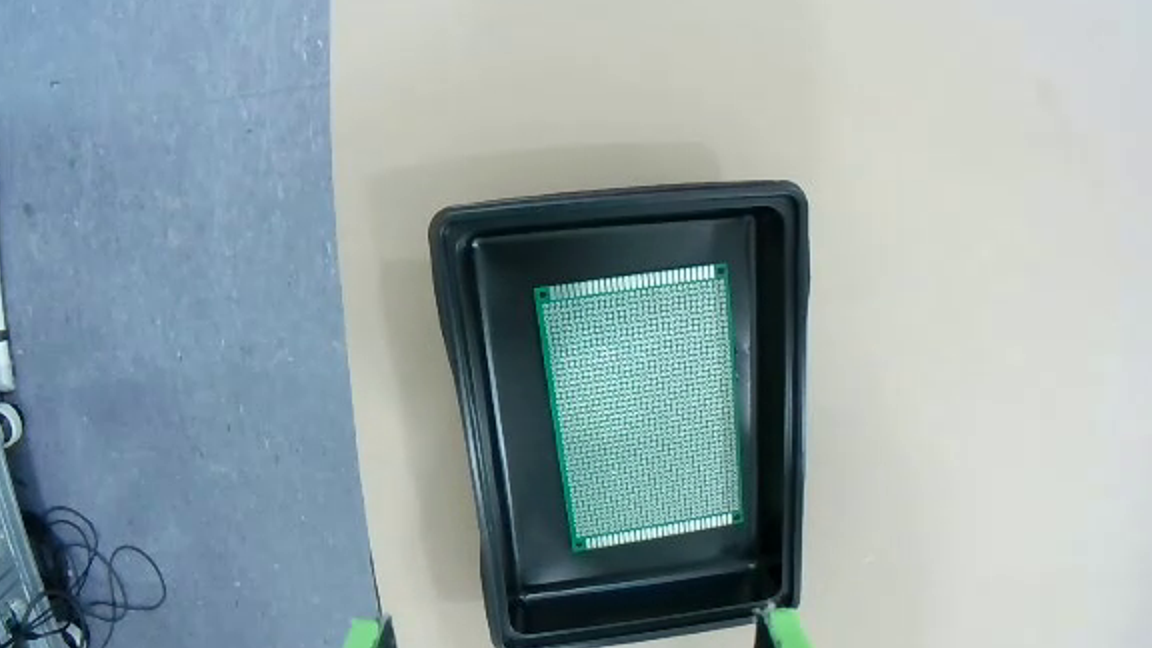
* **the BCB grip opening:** 79 mm
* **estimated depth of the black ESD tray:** 265 mm
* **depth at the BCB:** 301 mm
